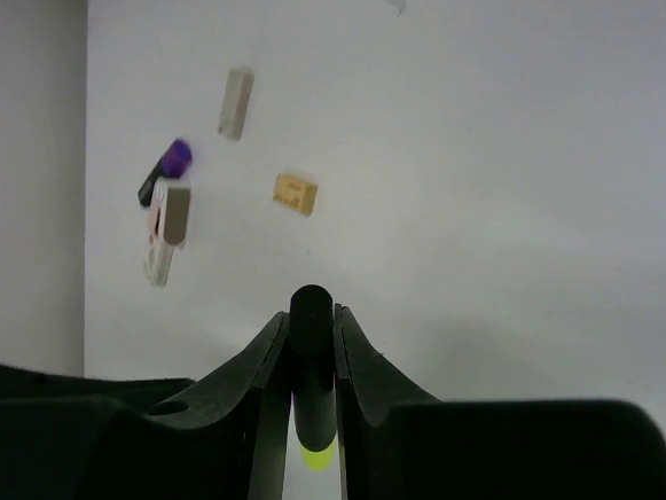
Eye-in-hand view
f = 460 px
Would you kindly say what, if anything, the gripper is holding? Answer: It is holding a dark, rounded-ended object with a yellow-green part at its lower end.
What's the depth to pixel x=166, y=126? Tell me briefly. Answer: About 472 mm.
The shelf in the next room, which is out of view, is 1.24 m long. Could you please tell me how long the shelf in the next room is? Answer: The shelf in the next room is 1.24 m long.
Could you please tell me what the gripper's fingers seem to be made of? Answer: They seem to be made of dark plastic or a similar material.
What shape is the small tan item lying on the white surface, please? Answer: A small rectangular block
Which one is closer up, the tan eraser at x=295, y=193 or pixel x=570, y=280? Tell me briefly. Answer: Pixel x=570, y=280, it seems.
Tell me: pixel x=314, y=120 or the purple marker at x=167, y=164, which is nearer the camera? Tell me briefly. Answer: Pixel x=314, y=120, I think.
